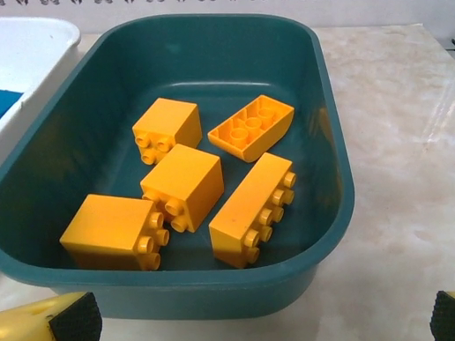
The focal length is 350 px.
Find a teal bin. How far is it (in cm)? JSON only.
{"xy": [341, 184], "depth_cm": 15.7}
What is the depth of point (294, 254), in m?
0.20
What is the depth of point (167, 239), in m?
0.20
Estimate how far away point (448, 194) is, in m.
0.24
